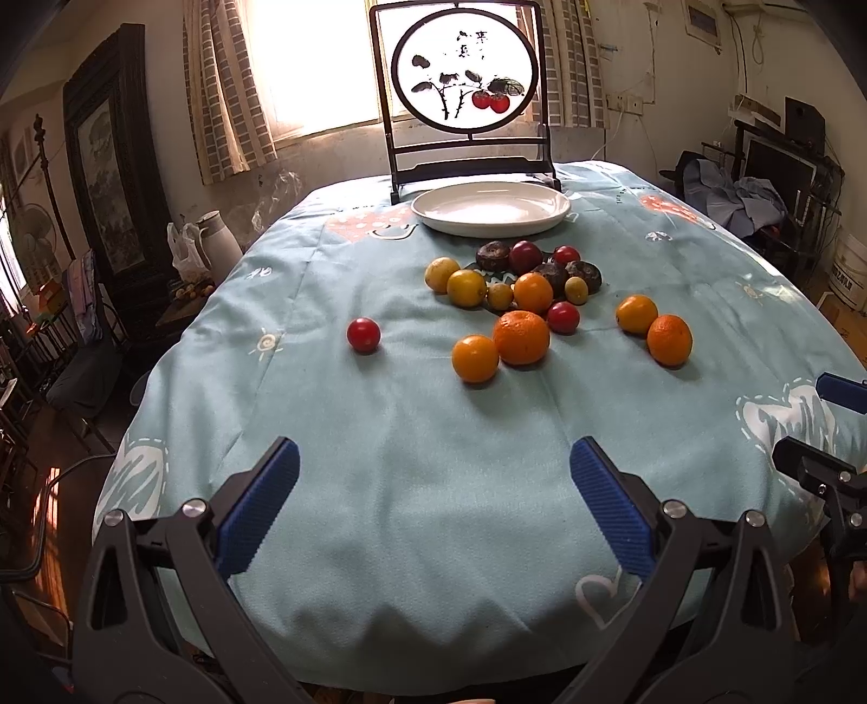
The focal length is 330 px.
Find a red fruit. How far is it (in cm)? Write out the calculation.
Pixel: (362, 333)
Edges: (363, 318), (363, 352)
Size in pixels = 352 − 318 = 34 px
Real size ≈ 3.0 cm
Distance = focal length × real size / size in pixels = 330 × 3.0 / 34 = 29.1 cm
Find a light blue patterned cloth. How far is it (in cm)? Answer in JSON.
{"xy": [434, 551], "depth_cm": 15.1}
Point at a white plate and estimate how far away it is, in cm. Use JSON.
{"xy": [483, 208], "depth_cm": 53.4}
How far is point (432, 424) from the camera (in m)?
0.227
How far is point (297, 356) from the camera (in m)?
0.300
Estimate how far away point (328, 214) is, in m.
0.603
